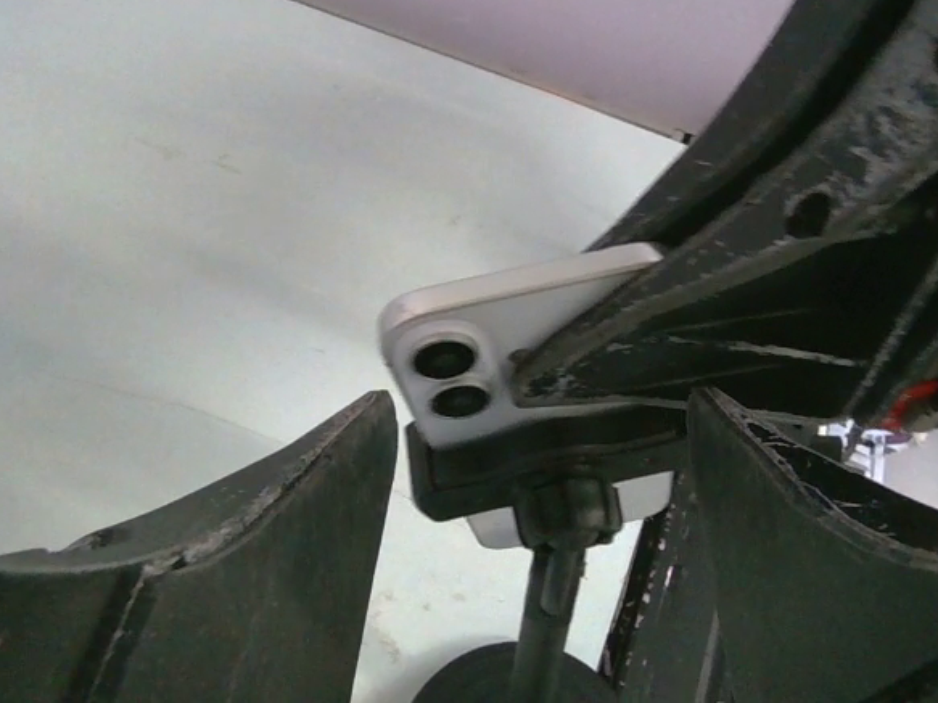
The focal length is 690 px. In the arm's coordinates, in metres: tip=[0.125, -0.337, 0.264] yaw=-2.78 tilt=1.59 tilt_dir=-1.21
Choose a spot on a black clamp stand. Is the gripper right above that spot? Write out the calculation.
Black clamp stand: at (547, 468)
Going straight down, the gripper lands at: (510, 487)
Error right in the image: about 0.009 m
Error up in the image: about 0.004 m
Image right, in the arm's axes = (cos(yaw), sin(yaw)) = (cos(-2.78), sin(-2.78)) = (-0.935, -0.354)
Image up, in the arm's axes = (-sin(yaw), cos(yaw)) = (0.354, -0.935)
Move = error right * image right + error up * image up = 0.009 * (-0.935, -0.354) + 0.004 * (0.354, -0.935) = (-0.007, -0.007) m
Target = tip + move = (0.125, -0.337) + (-0.007, -0.007) = (0.118, -0.344) m
Distance to move = sqrt((-0.007)^2 + (-0.007)^2) = 0.010 m
Lined up (within 0.02 m)? 0.010 < 0.02, so yes
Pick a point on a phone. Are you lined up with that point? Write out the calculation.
Phone: at (462, 325)
Going straight down, the gripper lands at: (510, 487)
Error right in the image: about -0.017 m
Error up in the image: about 0.011 m
Image right, in the arm's axes = (cos(yaw), sin(yaw)) = (cos(-2.78), sin(-2.78)) = (-0.935, -0.354)
Image up, in the arm's axes = (-sin(yaw), cos(yaw)) = (0.354, -0.935)
Move = error right * image right + error up * image up = -0.017 * (-0.935, -0.354) + 0.011 * (0.354, -0.935) = (0.020, -0.004) m
Target = tip + move = (0.125, -0.337) + (0.020, -0.004) = (0.145, -0.341) m
Distance to move = sqrt(0.020^2 + (-0.004)^2) = 0.02040 m
Lined up (within 0.02 m)? 0.02040 >= 0.02, so no
